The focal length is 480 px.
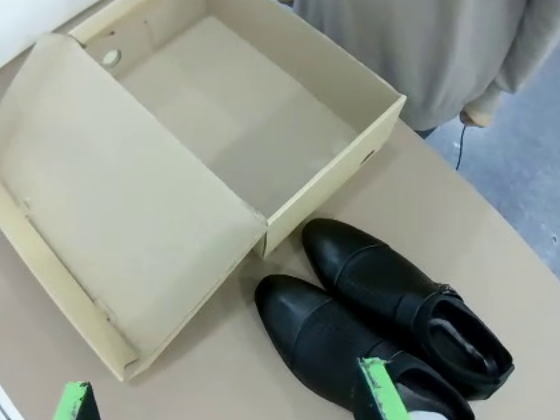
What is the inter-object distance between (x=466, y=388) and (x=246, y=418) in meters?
0.232

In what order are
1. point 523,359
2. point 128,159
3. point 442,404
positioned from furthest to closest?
point 523,359 > point 128,159 > point 442,404

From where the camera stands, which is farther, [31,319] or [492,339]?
[31,319]

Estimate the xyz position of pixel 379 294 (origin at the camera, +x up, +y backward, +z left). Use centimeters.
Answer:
(-8.4, -48.2, -10.1)

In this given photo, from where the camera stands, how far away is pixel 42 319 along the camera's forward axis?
1.678 feet

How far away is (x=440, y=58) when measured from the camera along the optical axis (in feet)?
2.106

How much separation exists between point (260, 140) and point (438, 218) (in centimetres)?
24.1

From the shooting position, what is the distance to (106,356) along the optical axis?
1.520ft

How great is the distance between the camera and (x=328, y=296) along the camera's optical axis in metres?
0.505

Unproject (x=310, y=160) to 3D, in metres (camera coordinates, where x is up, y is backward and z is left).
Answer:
(0.061, -0.603, -0.038)

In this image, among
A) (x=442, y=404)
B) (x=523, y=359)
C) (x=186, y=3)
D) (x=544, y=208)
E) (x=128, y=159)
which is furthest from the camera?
(x=544, y=208)

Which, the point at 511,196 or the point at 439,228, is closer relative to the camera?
the point at 439,228

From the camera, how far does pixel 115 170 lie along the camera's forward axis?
492 mm

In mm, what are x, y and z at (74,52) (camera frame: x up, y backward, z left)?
(182, -501, 231)

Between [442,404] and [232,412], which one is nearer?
[442,404]

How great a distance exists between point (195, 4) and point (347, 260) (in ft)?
1.348

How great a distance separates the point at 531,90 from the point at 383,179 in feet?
5.149

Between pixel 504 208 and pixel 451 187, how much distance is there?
1.137 meters

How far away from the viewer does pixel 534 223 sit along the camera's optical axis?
157.6 cm

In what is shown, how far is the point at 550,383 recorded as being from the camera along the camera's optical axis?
0.518 metres

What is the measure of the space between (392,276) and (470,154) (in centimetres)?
132.5

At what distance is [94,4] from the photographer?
68.1 centimetres

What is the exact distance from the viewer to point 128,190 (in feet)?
1.599
